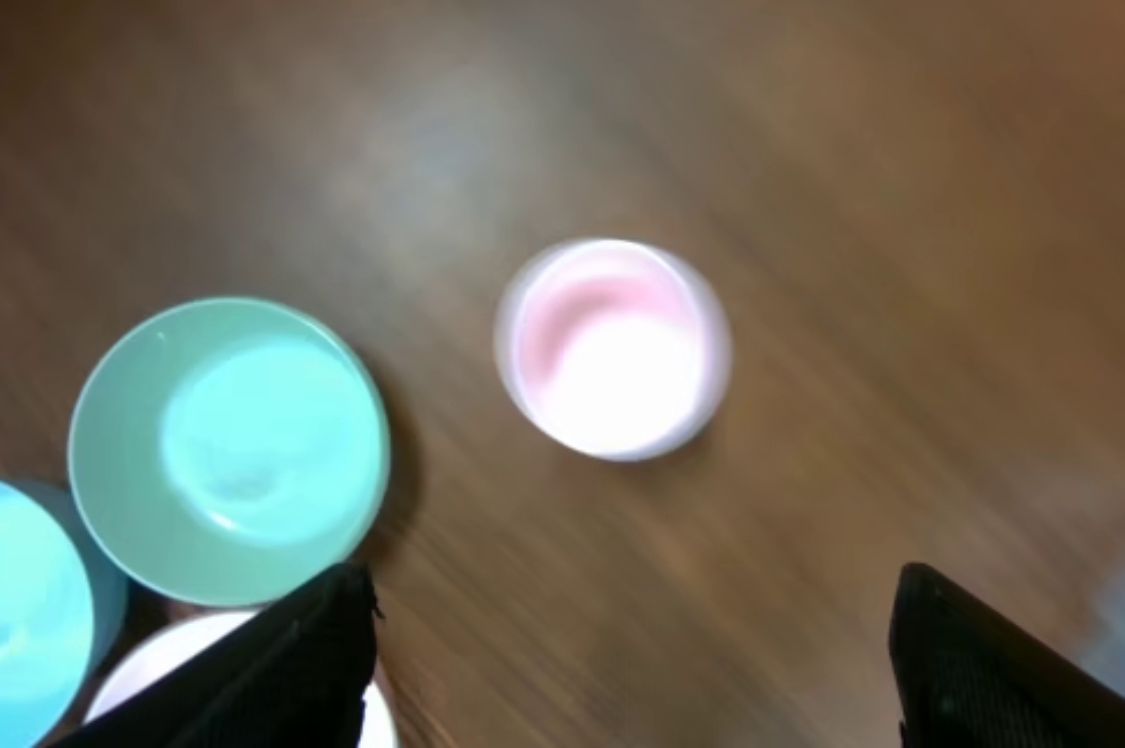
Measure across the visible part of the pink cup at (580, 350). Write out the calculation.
Physical size ≈ 10.7 cm
Opposite edges: (497, 350), (728, 350)
Size in pixels = 728 − 497 = 231 px
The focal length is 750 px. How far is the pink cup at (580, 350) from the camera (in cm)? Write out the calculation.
Depth = focal length × physical size / size in pixels = 750 × 10.7 / 231 = 34.7 cm
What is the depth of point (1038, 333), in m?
0.369
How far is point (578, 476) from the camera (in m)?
0.345
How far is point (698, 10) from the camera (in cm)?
35.6
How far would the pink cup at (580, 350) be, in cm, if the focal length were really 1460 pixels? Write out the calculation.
Depth = focal length × physical size / size in pixels = 1460 × 10.7 / 231 = 67.6 cm
